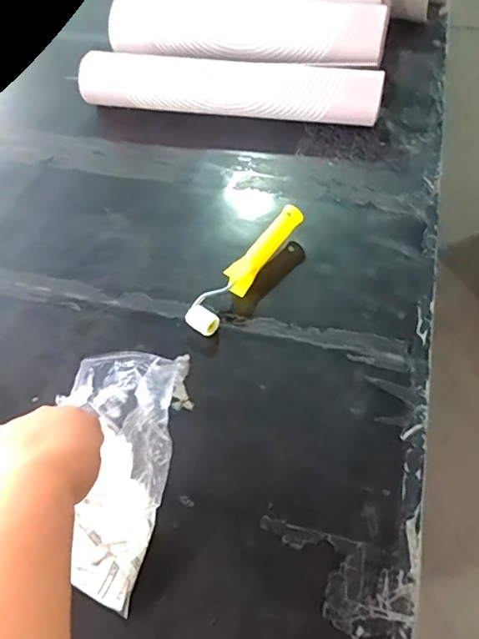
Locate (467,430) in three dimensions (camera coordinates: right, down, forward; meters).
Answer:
(0.673, 0.329, 1.469)

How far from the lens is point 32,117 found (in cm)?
96.8

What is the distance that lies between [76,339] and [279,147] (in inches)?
17.19

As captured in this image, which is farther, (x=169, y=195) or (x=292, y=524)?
(x=169, y=195)

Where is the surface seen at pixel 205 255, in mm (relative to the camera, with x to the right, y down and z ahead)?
(-44, -83, 644)

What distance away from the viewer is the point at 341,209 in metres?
0.69

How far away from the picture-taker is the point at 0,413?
21.24 inches

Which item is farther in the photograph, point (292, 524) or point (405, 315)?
point (405, 315)

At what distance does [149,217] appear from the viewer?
28.00 inches

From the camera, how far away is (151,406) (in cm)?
43.5

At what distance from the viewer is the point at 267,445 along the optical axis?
0.50 m

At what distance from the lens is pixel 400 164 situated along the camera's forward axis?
2.443ft

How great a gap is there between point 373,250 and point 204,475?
1.184 feet

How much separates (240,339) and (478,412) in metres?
1.20

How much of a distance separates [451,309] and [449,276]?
0.11 meters

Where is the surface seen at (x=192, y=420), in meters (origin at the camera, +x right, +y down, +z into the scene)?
(-0.049, 0.106, 0.519)

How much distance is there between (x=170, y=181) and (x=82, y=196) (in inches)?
5.33

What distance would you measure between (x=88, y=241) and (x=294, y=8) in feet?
1.89

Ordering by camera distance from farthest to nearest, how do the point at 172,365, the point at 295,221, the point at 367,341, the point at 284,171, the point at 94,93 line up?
1. the point at 94,93
2. the point at 284,171
3. the point at 295,221
4. the point at 367,341
5. the point at 172,365

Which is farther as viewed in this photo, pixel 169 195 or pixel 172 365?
pixel 169 195

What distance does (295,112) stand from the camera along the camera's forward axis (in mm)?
798

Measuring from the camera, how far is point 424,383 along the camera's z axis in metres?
0.53

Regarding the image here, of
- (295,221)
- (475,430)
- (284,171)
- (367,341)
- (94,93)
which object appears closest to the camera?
(367,341)
